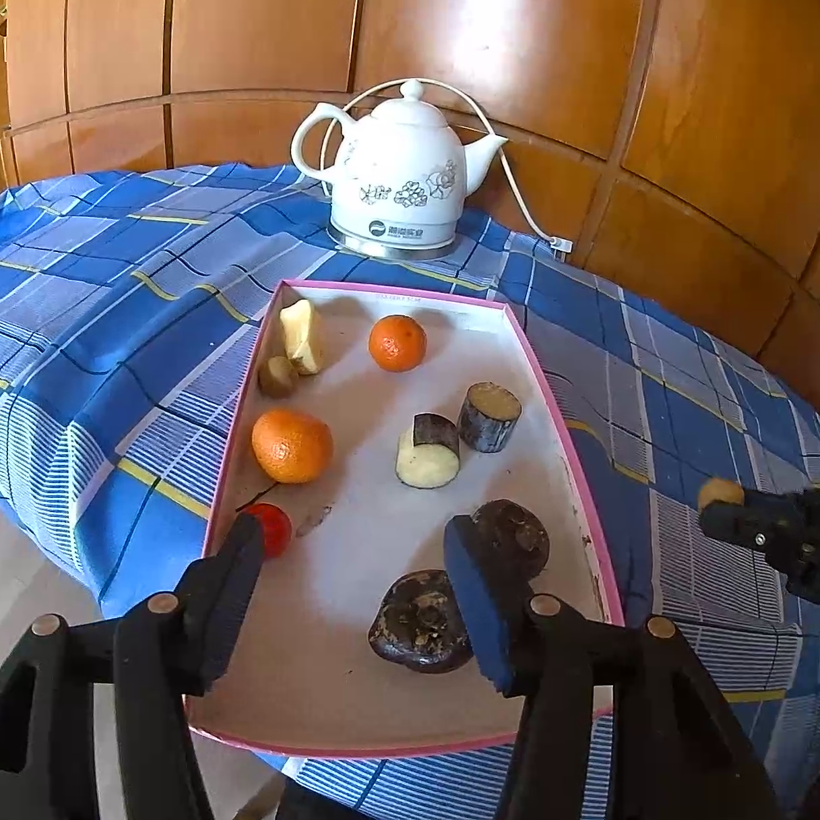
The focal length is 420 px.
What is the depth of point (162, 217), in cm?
47.0
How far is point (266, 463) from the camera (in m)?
0.20
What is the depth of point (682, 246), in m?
0.42
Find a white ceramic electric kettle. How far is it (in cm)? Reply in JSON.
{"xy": [401, 176], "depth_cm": 35.5}
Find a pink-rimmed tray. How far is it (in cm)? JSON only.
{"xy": [304, 687], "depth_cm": 14.5}
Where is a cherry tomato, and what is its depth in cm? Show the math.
Position in the image: (274, 520)
Edges: (261, 502), (284, 551)
Size in pixels = √((284 − 261)² + (551 − 502)²) = 54 px
Physical size ≈ 2.5 cm
Depth = focal length × physical size ÷ size in pixels = 420 × 2.5 ÷ 54 = 19.4 cm
